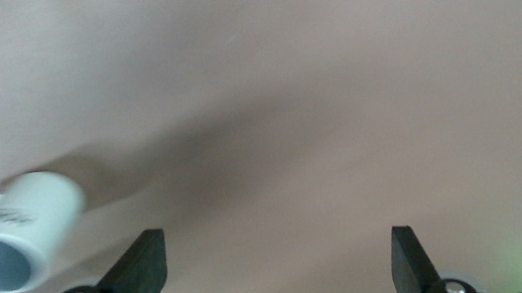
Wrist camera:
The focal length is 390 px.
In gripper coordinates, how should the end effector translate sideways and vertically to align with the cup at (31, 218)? 248 mm left, 81 mm down
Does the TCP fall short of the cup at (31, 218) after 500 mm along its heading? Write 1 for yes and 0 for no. 0
